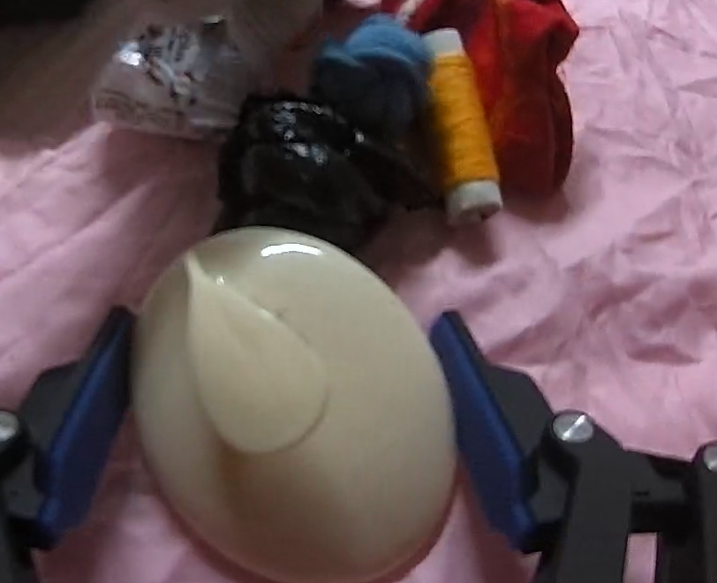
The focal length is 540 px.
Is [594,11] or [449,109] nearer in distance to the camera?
[449,109]

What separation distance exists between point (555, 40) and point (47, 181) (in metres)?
0.16

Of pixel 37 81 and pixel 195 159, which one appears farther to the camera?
pixel 195 159

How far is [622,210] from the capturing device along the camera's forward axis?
0.489ft

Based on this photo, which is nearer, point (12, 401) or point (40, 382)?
point (40, 382)

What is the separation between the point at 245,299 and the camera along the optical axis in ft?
0.31

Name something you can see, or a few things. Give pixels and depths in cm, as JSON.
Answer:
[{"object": "red cloth", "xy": [530, 74], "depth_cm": 14.0}]

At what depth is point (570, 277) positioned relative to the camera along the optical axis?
133 millimetres

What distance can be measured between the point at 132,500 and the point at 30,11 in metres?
0.10

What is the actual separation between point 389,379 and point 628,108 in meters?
0.15

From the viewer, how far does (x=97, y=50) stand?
8.8 centimetres

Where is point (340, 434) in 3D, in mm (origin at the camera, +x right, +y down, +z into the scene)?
(-3, 24, 90)

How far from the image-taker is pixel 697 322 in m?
0.13

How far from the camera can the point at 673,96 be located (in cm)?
18.2

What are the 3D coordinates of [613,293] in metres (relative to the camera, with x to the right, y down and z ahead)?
(0.066, 0.003, 0.130)

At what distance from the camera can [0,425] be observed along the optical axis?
0.07 m

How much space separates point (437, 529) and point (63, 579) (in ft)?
0.25

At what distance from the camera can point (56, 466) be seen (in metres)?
0.07
